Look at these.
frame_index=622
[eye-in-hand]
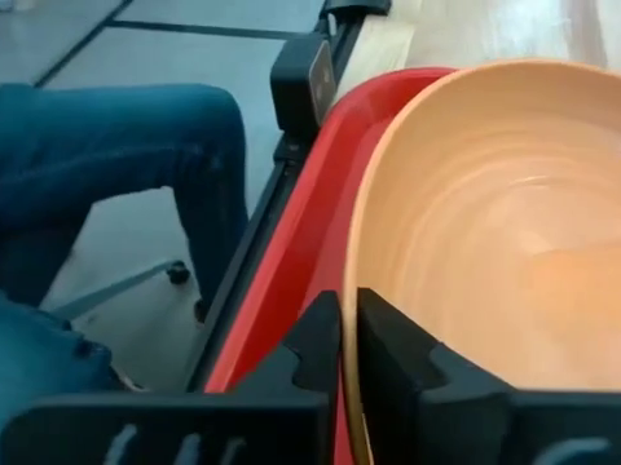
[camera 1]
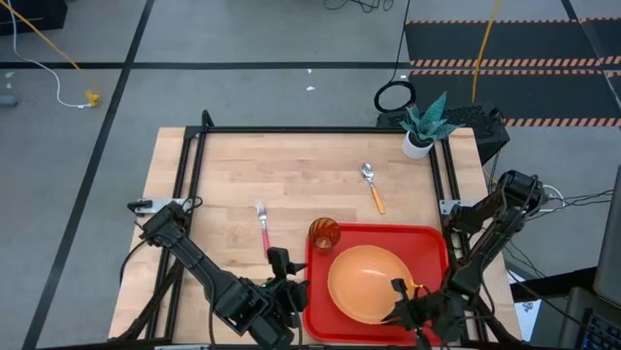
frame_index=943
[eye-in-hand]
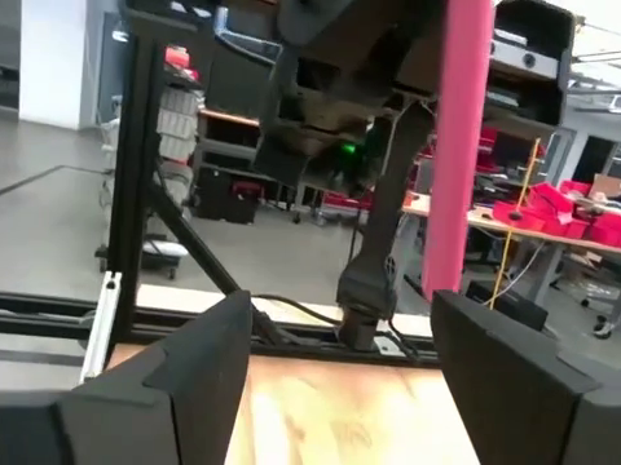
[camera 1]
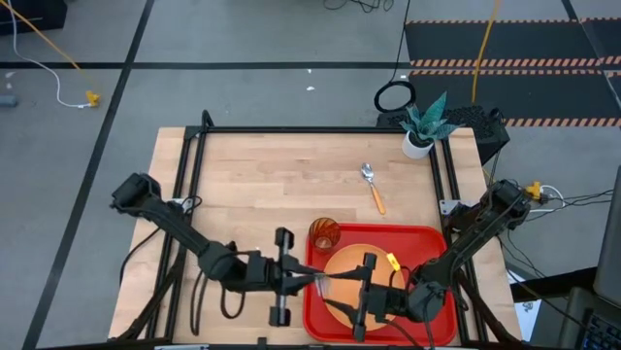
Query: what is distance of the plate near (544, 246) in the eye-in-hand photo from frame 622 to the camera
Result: Depth: 16.1 centimeters.
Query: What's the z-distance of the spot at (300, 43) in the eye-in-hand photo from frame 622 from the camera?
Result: Somewhere near 25.5 centimeters.
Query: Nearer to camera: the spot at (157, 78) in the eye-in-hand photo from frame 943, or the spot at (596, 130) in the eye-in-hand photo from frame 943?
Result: the spot at (157, 78) in the eye-in-hand photo from frame 943
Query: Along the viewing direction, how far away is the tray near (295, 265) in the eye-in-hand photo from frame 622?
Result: That's 20.8 centimeters.
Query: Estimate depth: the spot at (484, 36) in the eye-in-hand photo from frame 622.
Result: Its depth is about 33.3 centimeters.
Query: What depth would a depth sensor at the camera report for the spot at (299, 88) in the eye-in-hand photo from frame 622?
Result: Close to 24.1 centimeters.
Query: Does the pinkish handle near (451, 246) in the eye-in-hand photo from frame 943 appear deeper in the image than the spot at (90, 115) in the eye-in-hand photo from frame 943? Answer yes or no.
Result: No
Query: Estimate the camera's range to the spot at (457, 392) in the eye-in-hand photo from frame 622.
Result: Approximately 5.7 centimeters.
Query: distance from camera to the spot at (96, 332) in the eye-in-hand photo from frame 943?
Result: Looks like 47.8 centimeters.
